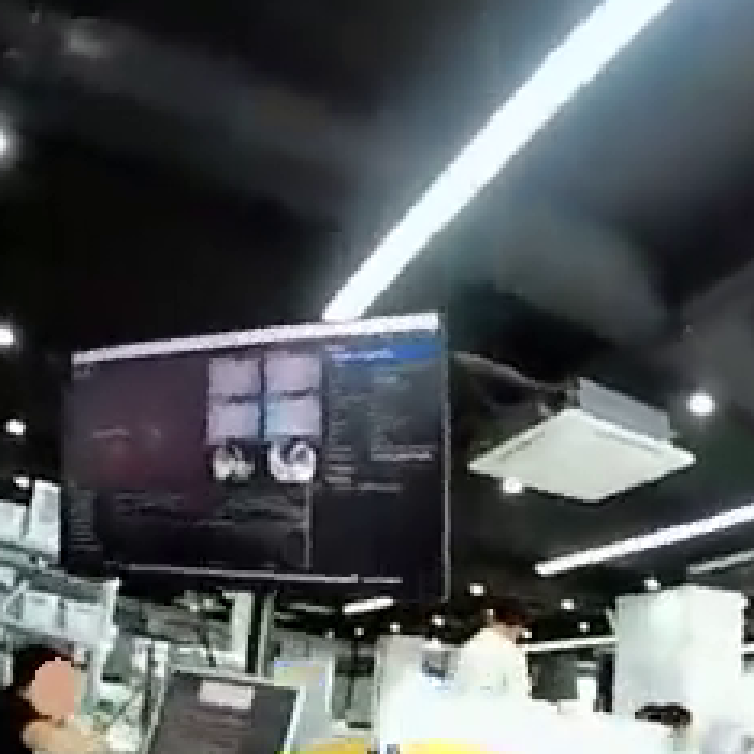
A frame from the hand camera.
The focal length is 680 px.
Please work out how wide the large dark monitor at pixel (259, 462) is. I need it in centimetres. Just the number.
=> 32.6
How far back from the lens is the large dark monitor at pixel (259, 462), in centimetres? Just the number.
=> 88.3
